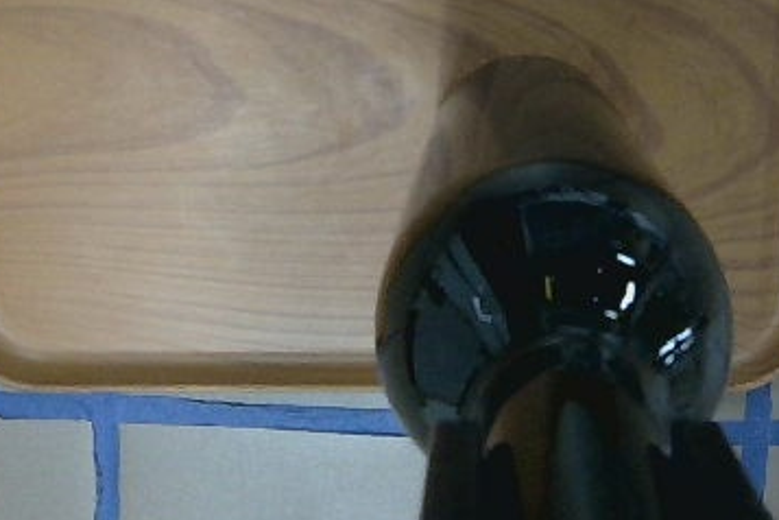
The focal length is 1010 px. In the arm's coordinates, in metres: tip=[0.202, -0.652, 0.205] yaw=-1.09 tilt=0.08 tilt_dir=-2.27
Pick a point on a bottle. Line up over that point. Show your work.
Bottle: at (559, 304)
Spot straight below the gripper: (517, 183)
Gap right in the picture: about -0.001 m
Gap up in the picture: about 0.021 m (measured parallel to the ground, though from here the point appears below the landing spot)
Picture right, in the arm's axes = (cos(yaw), sin(yaw)) = (cos(-1.09), sin(-1.09)) = (0.462, -0.887)
Picture up, in the arm's axes = (-sin(yaw), cos(yaw)) = (0.887, 0.462)
Move = gap right * picture right + gap up * picture up = -0.001 * (0.462, -0.887) + 0.021 * (0.887, 0.462) = (0.018, 0.011) m
New position = tip + move = (0.202, -0.652) + (0.018, 0.011) = (0.220, -0.641) m
Distance to move = sqrt(0.018^2 + 0.011^2) = 0.021 m
Lined up before the move (within 0.02 m)? 0.021 >= 0.02, so no
